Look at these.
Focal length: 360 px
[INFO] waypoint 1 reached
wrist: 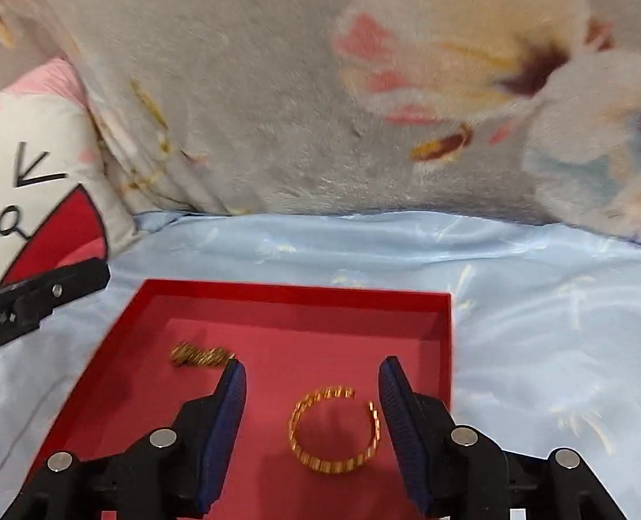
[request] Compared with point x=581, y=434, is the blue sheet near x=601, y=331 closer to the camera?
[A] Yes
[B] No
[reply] B
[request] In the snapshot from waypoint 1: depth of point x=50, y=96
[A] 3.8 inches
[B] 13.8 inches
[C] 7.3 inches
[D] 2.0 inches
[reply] B
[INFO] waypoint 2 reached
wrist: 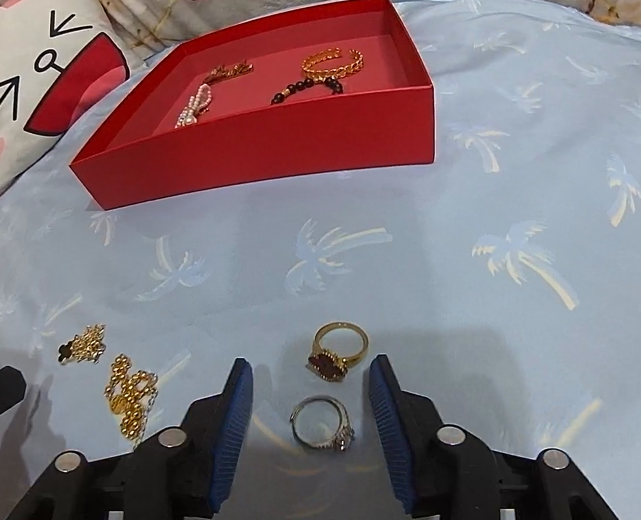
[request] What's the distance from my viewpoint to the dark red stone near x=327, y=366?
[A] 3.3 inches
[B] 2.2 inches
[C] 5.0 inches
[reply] C
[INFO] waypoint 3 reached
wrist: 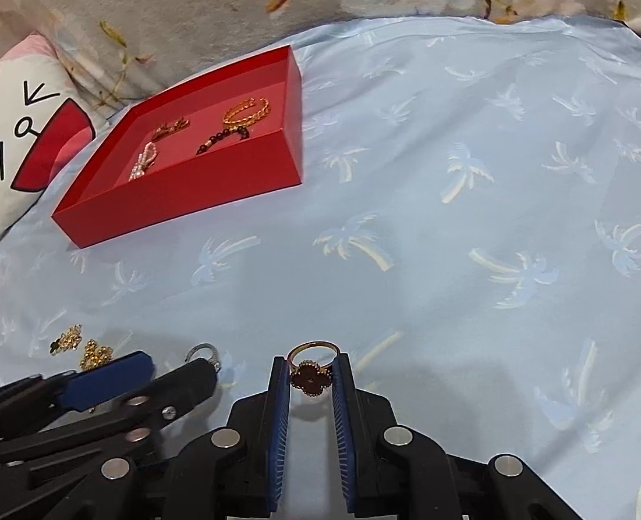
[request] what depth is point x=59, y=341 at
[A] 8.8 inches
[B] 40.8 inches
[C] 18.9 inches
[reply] A
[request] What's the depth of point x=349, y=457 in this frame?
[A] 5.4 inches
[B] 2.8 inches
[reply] B
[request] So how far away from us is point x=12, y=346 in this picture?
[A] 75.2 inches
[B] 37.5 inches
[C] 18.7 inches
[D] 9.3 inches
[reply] D
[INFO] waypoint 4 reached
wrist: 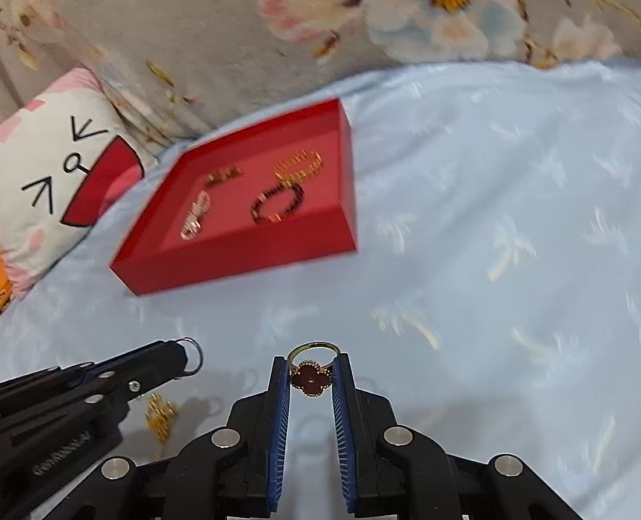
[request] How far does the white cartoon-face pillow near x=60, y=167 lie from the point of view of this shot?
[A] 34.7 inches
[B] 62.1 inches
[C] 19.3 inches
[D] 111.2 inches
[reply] C
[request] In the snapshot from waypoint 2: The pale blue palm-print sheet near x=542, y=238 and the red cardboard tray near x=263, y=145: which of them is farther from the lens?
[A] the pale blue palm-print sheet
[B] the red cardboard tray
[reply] B
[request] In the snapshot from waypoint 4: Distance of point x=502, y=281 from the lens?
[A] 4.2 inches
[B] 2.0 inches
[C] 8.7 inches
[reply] C
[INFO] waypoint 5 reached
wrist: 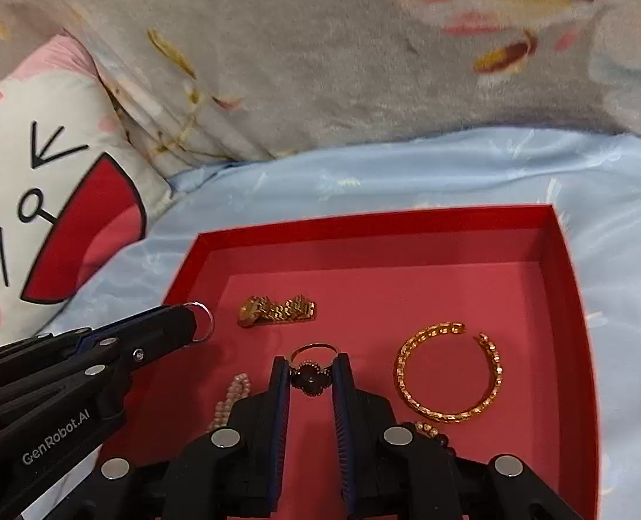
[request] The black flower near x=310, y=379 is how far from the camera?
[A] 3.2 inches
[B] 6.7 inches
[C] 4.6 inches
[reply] C
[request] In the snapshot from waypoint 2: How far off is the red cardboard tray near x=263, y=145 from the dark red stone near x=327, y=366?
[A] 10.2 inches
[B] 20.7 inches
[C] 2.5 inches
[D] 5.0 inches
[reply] D
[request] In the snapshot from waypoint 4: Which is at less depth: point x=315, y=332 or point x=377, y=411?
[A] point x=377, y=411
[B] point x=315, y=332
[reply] A
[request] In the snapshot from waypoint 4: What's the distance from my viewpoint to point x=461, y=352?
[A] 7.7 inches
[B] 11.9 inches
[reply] A
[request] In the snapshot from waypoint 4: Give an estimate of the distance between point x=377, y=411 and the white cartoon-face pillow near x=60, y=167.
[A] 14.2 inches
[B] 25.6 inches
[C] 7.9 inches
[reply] B
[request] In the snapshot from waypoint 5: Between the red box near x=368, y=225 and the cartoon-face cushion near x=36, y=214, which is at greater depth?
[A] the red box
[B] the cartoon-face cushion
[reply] B
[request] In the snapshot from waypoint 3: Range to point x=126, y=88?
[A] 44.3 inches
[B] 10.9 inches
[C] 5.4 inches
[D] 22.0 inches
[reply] D
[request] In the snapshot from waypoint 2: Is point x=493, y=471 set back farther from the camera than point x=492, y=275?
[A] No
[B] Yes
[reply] A
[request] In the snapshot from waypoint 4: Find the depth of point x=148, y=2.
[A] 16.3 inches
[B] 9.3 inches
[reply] A
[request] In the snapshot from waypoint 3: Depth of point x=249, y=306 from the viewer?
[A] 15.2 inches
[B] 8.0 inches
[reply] B
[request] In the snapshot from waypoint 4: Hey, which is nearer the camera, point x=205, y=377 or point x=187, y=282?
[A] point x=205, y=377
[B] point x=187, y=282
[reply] A
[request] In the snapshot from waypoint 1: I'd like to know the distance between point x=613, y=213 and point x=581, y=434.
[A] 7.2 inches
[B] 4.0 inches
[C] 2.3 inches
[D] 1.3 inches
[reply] A
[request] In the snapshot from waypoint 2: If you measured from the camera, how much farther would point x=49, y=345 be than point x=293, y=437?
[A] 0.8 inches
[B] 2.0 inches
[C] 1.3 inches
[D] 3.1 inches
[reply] B
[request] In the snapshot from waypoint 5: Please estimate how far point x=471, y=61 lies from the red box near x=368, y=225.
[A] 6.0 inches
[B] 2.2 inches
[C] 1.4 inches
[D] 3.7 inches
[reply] A
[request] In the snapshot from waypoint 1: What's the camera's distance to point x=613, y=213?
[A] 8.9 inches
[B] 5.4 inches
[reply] A
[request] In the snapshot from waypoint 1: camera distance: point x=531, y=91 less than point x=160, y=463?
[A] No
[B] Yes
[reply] A
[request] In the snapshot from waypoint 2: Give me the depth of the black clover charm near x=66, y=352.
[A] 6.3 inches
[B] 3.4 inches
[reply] A
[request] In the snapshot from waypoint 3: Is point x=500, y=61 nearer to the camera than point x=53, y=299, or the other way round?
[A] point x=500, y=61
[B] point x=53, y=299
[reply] B
